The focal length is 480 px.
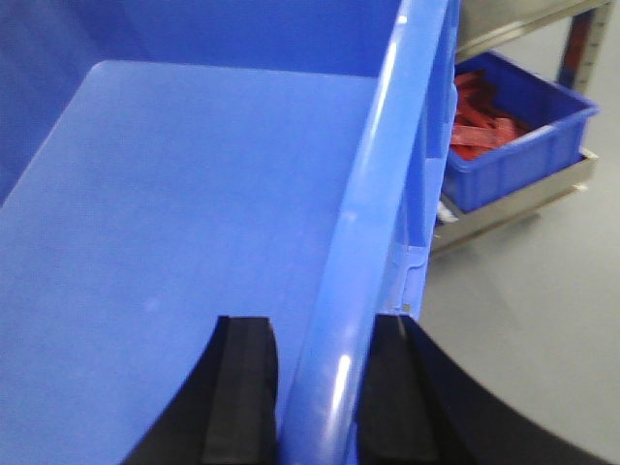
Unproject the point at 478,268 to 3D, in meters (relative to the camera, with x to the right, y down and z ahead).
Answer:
(0.399, 0.125, 1.135)

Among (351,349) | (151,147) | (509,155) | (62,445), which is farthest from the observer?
(509,155)

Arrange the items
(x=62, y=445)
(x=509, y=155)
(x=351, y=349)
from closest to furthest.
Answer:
(x=351, y=349)
(x=62, y=445)
(x=509, y=155)

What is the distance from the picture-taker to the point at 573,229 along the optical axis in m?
1.11

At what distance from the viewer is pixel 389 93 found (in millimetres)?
153

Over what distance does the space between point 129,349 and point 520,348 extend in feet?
3.03

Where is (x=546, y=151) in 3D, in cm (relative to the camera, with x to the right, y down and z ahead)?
(51.9, -14.0, 105.6)

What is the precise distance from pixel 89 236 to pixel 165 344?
0.09 metres

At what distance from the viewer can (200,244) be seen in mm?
317

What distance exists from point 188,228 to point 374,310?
21.4 cm

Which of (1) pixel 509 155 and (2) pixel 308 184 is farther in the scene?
(1) pixel 509 155

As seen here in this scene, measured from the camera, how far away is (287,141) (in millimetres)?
353

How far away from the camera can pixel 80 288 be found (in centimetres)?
30.2

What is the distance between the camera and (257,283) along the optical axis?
0.29 meters

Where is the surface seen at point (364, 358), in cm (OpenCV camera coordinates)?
(1.2, 3.2, 10.6)

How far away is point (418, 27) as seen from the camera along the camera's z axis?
0.18 meters

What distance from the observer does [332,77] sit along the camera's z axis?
1.217 feet

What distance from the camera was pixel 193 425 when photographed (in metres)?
0.08

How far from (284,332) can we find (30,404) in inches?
6.29

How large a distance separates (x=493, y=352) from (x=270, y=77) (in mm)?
865

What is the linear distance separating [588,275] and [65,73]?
1067mm

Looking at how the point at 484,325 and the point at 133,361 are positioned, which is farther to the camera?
the point at 484,325

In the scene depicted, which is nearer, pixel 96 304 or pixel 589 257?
pixel 96 304
